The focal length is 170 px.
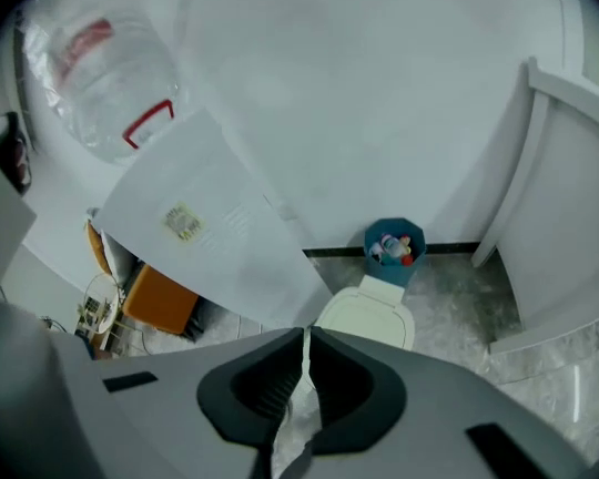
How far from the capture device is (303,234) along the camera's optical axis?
2.751ft

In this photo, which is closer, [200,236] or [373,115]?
[200,236]

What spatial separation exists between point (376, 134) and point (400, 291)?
16.76 inches

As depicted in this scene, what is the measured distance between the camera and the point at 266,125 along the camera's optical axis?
1.515 feet

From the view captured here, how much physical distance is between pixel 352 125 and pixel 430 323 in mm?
794

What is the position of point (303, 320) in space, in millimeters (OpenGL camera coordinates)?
(14, -361, -695)

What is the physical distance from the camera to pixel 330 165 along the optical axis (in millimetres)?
521

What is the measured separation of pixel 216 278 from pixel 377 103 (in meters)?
0.596

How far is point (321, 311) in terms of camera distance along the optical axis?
29.21 inches

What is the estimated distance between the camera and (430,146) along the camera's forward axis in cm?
37.0

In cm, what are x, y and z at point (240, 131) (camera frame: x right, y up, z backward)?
(-19.9, 35.6, -49.0)

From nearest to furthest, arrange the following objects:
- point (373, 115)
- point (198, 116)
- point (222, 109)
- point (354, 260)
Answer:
point (198, 116) < point (373, 115) < point (222, 109) < point (354, 260)

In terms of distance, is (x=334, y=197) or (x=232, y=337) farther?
(x=232, y=337)

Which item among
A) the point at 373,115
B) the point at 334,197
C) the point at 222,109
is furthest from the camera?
the point at 334,197

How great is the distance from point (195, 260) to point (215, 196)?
0.142 m

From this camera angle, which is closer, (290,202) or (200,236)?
(200,236)

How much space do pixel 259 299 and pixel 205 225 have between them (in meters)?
0.280

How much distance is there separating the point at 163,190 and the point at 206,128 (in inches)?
4.92

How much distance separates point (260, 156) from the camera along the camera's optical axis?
0.555 m

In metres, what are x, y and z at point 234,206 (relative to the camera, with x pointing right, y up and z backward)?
(-0.129, 0.065, -0.323)

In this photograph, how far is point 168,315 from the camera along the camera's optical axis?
812mm

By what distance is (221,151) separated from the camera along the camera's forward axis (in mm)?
262

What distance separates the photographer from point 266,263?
0.431m
